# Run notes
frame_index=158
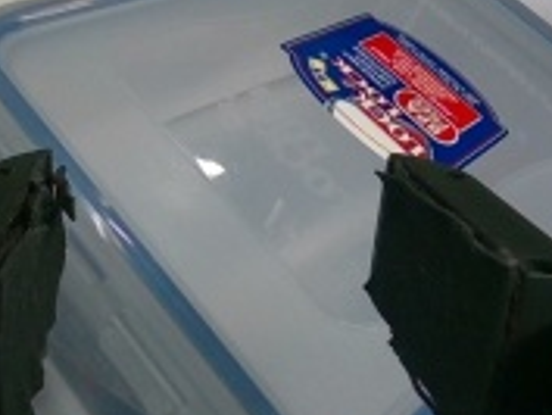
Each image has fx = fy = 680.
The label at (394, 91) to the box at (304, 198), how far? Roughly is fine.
roughly 5 centimeters
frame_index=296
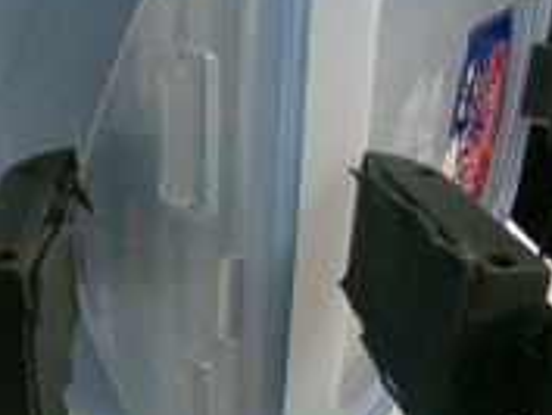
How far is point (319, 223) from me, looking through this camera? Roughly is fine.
Point (319, 223) sits about 11 centimeters away.
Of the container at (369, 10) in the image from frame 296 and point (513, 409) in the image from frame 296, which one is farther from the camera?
The container at (369, 10) in the image from frame 296 is the more distant one.
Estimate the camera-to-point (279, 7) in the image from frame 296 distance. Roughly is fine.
Its depth is about 9 centimeters.
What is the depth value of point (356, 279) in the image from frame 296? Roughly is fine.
That's 11 centimeters.
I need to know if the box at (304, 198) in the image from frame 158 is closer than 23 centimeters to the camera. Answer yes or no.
yes
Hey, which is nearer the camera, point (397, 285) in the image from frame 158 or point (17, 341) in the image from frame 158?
Point (17, 341) in the image from frame 158.
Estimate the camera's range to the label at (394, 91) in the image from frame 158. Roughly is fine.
Roughly 18 centimeters from the viewpoint.
